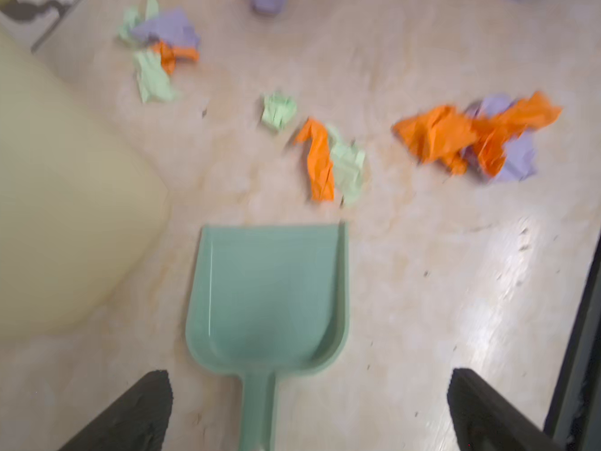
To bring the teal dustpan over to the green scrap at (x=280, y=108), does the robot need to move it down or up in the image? up
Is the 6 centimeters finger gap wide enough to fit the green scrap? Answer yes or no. Yes.
